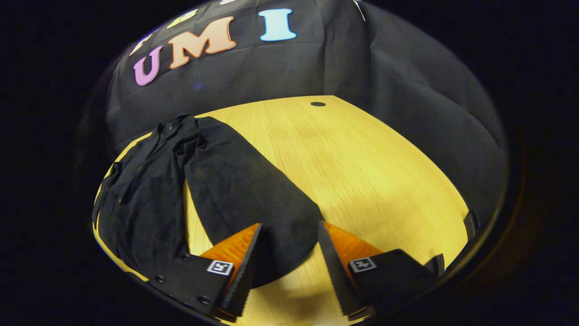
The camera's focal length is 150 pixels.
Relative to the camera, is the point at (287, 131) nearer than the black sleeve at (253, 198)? no
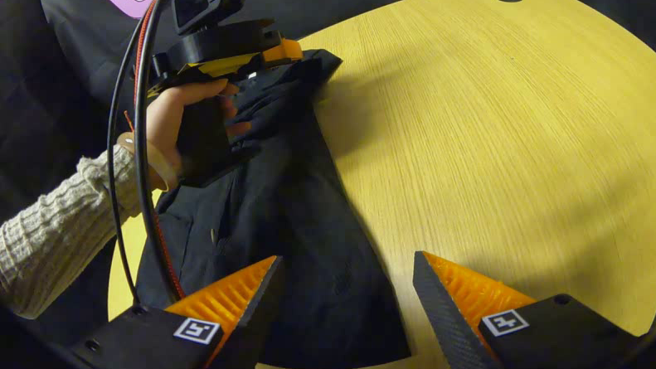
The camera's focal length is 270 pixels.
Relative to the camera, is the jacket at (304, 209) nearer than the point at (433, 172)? no
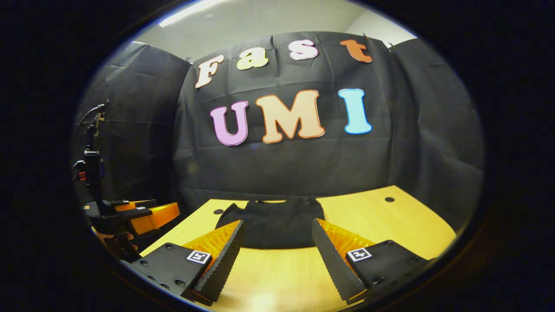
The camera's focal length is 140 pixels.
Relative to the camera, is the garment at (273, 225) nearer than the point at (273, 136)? yes
